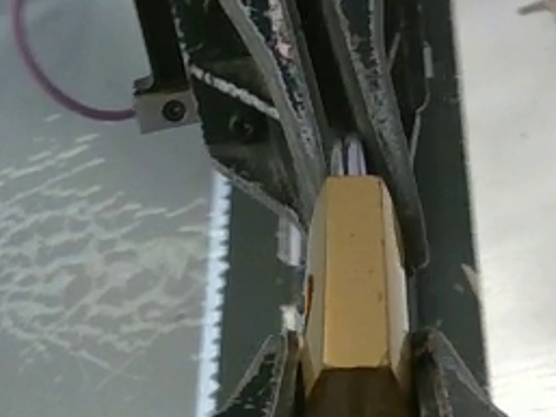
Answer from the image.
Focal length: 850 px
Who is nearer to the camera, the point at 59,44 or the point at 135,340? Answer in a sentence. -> It's the point at 135,340.
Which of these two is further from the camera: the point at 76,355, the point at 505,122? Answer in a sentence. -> The farther one is the point at 76,355.
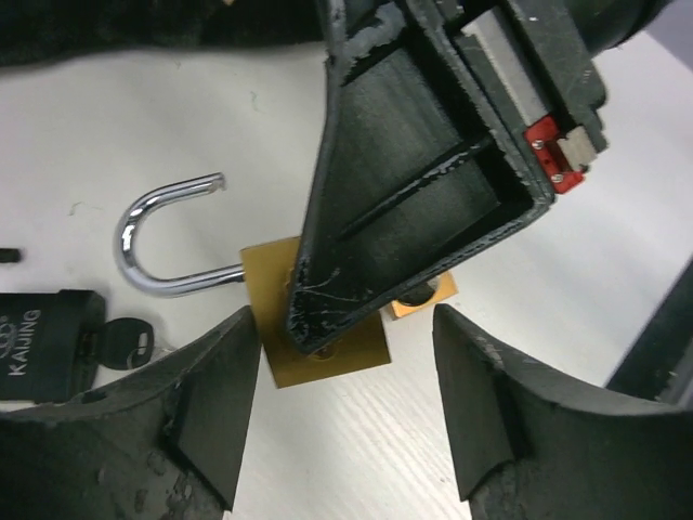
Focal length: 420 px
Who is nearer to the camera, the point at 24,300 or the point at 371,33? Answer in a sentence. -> It's the point at 371,33.
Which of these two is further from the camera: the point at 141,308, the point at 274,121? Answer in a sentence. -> The farther one is the point at 274,121.
